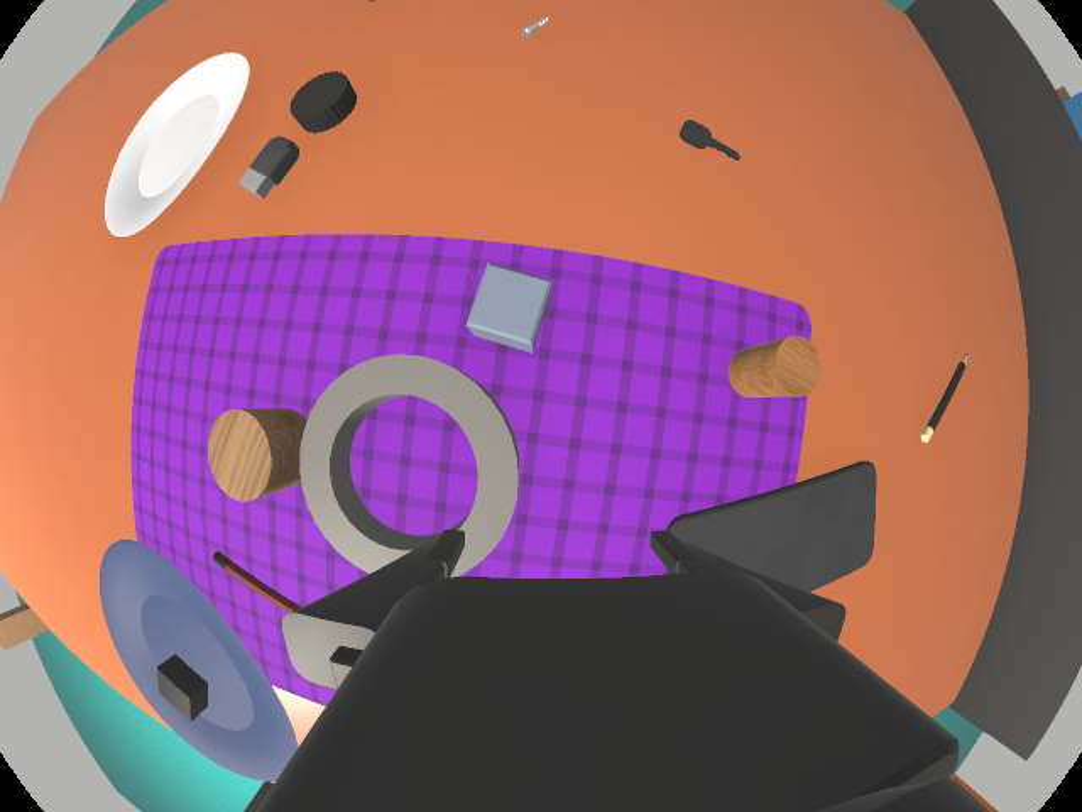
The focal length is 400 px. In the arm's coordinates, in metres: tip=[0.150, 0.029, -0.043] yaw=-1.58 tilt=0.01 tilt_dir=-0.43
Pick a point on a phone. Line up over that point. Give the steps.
Phone: pixel (793, 528)
Spot straight below the gripper: (552, 505)
Offset right in the picture ≈ 0.145 m
Offset up in the picture ≈ -0.020 m
Picture right, in the arm's axes = (cos(yaw), sin(yaw)) = (cos(-1.58), sin(-1.58)) = (-0.009, -1.000)
Picture up, in the arm's axes = (-sin(yaw), cos(yaw)) = (1.000, -0.009)
Move = offset right · picture right + offset up · picture up = 0.145 · (-0.009, -1.000) + (-0.020) · (1.000, -0.009) = (-0.021, -0.145) m
Goal = tip + move = (0.150, 0.029) + (-0.021, -0.145) = (0.129, -0.116) m
Distance to move = √((-0.021)² + (-0.145)²) = 0.147 m
Lined up before moving (within 0.02 m)? 0.147 ≥ 0.02, so no
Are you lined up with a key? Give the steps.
Key: pixel (704, 139)
Spot straight below the gripper: (552, 505)
Offset right in the picture ≈ 0.096 m
Offset up in the picture ≈ 0.225 m
Picture right, in the arm's axes = (cos(yaw), sin(yaw)) = (cos(-1.58), sin(-1.58)) = (-0.009, -1.000)
Picture up, in the arm's axes = (-sin(yaw), cos(yaw)) = (1.000, -0.009)
Move = offset right · picture right + offset up · picture up = 0.096 · (-0.009, -1.000) + 0.225 · (1.000, -0.009) = (0.224, -0.098) m
Goal = tip + move = (0.150, 0.029) + (0.224, -0.098) = (0.374, -0.069) m
Distance to move = √(0.224² + (-0.098)²) = 0.244 m
Lined up (within 0.02 m)? 0.244 ≥ 0.02, so no
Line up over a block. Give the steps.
Block: pixel (509, 307)
Spot straight below the gripper: (552, 505)
Offset right in the picture ≈ -0.022 m
Offset up in the picture ≈ 0.095 m
Picture right, in the arm's axes = (cos(yaw), sin(yaw)) = (cos(-1.58), sin(-1.58)) = (-0.009, -1.000)
Picture up, in the arm's axes = (-sin(yaw), cos(yaw)) = (1.000, -0.009)
Move = offset right · picture right + offset up · picture up = -0.022 · (-0.009, -1.000) + 0.095 · (1.000, -0.009) = (0.095, 0.021) m
Goal = tip + move = (0.150, 0.029) + (0.095, 0.021) = (0.245, 0.050) m
Distance to move = √(0.095² + 0.021²) = 0.097 m
Lined up before moving (within 0.02 m)? 0.097 ≥ 0.02, so no
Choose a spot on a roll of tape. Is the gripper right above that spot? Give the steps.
Roll of tape: pixel (338, 435)
Spot straight below the gripper: (552, 505)
Offset right in the picture ≈ -0.107 m
Offset up in the picture ≈ 0.035 m
Picture right, in the arm's axes = (cos(yaw), sin(yaw)) = (cos(-1.58), sin(-1.58)) = (-0.009, -1.000)
Picture up, in the arm's axes = (-sin(yaw), cos(yaw)) = (1.000, -0.009)
Move = offset right · picture right + offset up · picture up = -0.107 · (-0.009, -1.000) + 0.035 · (1.000, -0.009) = (0.036, 0.107) m
Goal = tip + move = (0.150, 0.029) + (0.036, 0.107) = (0.186, 0.136) m
Distance to move = √(0.036² + 0.107²) = 0.113 m
Lined up (within 0.02 m)? 0.113 ≥ 0.02, so no
